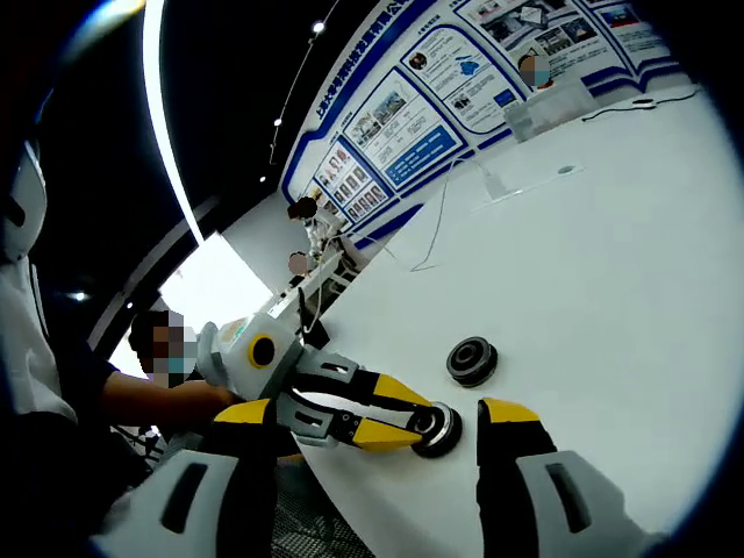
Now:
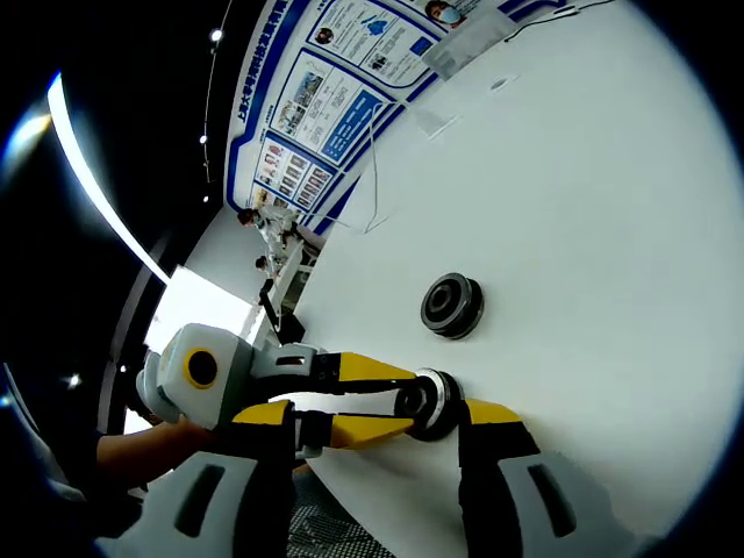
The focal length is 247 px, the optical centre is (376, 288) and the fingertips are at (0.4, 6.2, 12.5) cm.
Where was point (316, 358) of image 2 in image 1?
[357, 372]
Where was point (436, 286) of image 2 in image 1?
[464, 343]
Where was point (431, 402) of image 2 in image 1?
[437, 426]
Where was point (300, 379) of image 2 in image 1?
[338, 384]
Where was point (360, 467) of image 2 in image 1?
[361, 469]
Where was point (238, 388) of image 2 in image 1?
[282, 376]
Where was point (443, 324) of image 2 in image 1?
[462, 374]
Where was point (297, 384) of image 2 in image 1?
[332, 387]
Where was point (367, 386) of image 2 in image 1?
[392, 404]
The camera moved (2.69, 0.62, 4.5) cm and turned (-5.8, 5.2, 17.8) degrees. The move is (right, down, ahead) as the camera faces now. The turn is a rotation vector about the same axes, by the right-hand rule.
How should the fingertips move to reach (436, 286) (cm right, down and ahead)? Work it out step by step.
Match in image 1: (464, 343)
Lens distortion: too large to triangulate
Depth by eye ≈ 16.7 cm
Right of the camera = (x - centre x) × depth / focal length = (436 - 376) × 16.7 / 247 = 4.1 cm
Down from the camera = (y - centre y) × depth / focal length = (286 - 288) × 16.7 / 247 = -0.1 cm
Offset = (right, down, depth) - fingertips = (4.1, -0.1, 16.7) - (0.4, 6.2, 12.5) = (3.7, -6.3, 4.2) cm
If I closed now, would that point be between the fingertips? no
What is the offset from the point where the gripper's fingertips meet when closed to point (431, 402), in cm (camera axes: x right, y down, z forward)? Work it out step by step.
Match in image 1: (437, 426)
Lens distortion: too large to triangulate
Depth by eye ≈ 11.9 cm
Right of the camera ≈ 2.9 cm
Down from the camera ≈ 6.0 cm
Offset = (right, down, depth) - fingertips = (2.9, 6.0, 11.9) - (0.4, 6.2, 12.5) = (2.5, -0.2, -0.6) cm
If I closed now, would that point be between the fingertips? maybe
